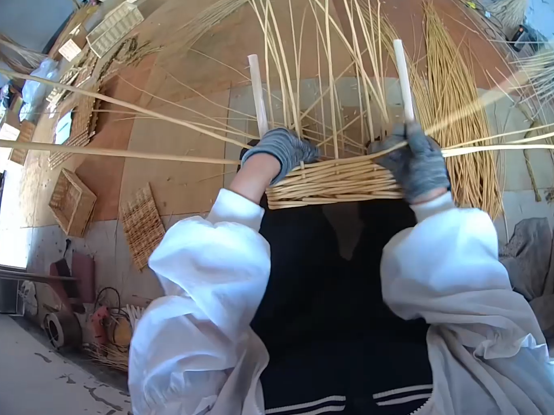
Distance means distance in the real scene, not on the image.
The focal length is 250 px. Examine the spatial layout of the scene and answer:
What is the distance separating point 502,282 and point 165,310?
42.9 cm

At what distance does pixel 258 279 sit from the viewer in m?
0.283

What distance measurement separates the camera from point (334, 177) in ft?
1.230

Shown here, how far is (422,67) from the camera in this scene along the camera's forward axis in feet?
3.234

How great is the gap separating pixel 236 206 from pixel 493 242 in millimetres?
345

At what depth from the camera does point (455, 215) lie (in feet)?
0.738

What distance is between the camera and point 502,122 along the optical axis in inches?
33.55

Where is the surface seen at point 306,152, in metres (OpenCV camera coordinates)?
(0.043, -0.082, 0.363)

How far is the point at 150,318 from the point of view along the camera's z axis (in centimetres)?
23.0

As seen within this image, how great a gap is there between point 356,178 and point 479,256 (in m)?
0.217

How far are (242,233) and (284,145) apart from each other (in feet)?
0.421

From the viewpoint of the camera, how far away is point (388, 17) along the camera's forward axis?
1.137 meters

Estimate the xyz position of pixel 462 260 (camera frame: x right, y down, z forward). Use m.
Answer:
(0.216, 0.064, 0.227)

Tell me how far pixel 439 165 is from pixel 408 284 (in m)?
0.163

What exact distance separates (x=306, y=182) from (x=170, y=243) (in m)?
0.224

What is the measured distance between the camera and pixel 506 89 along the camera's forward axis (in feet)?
2.857

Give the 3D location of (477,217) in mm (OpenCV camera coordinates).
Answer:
(233, 12, 221)

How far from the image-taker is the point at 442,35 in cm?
100.0
